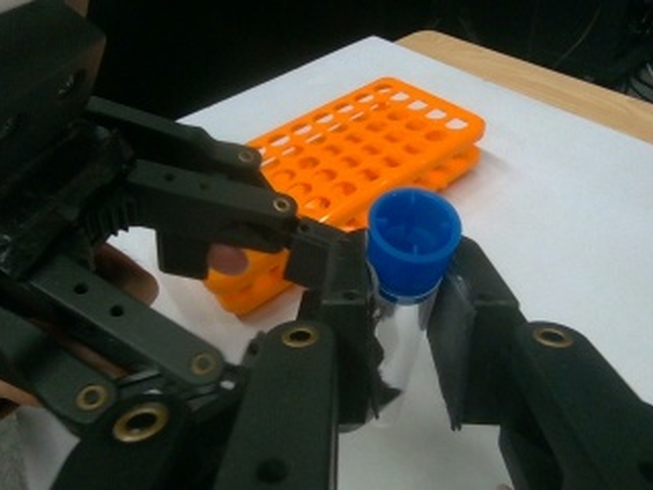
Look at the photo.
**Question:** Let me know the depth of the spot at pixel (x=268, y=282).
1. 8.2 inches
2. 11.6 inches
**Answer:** 2

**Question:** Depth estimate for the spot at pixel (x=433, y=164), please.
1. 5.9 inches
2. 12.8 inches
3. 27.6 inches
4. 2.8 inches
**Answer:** 2

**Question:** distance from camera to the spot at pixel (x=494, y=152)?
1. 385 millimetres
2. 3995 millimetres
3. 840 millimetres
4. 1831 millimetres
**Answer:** 1

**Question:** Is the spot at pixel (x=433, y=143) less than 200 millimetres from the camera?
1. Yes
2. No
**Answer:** 2

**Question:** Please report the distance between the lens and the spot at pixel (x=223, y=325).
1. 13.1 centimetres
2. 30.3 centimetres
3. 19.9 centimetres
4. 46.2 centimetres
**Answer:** 2

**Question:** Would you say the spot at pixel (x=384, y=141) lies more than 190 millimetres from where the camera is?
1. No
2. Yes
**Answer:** 2

